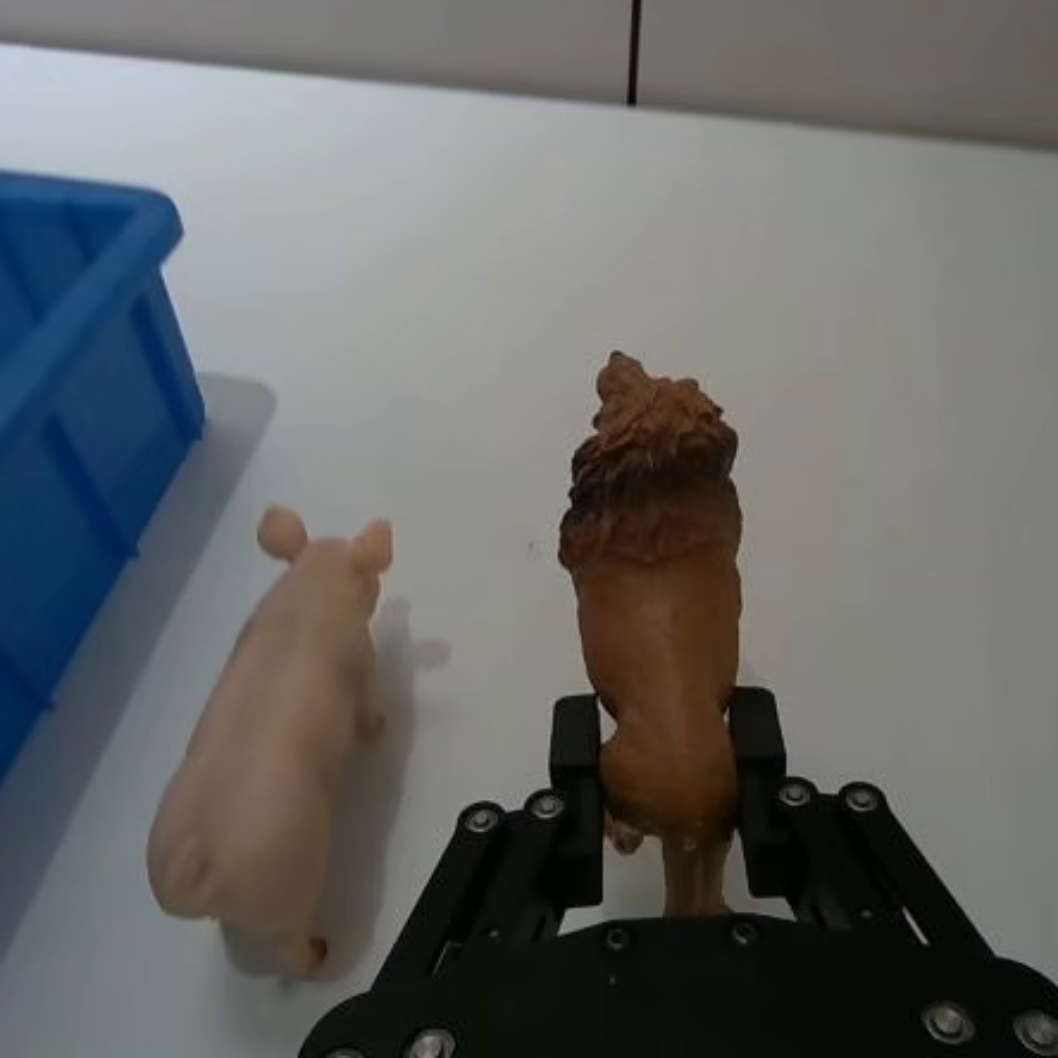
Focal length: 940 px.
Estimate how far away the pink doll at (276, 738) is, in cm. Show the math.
Actual size ≈ 8.0 cm
Opposite edges: (227, 932), (328, 537)
Size in the image = √((328 - 227)² + (932 - 537)²) = 408 px
Depth = focal length · actual size / size in the image = 940 · 8.0 / 408 = 18.4 cm
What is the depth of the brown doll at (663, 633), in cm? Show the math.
Actual size ≈ 2.8 cm
Opposite edges: (580, 633), (739, 633)
Size in the image = 739 - 580 = 159 px
Depth = focal length · actual size / size in the image = 940 · 2.8 / 159 = 16.6 cm
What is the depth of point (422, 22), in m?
0.45
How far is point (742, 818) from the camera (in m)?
0.15
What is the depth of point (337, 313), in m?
0.33
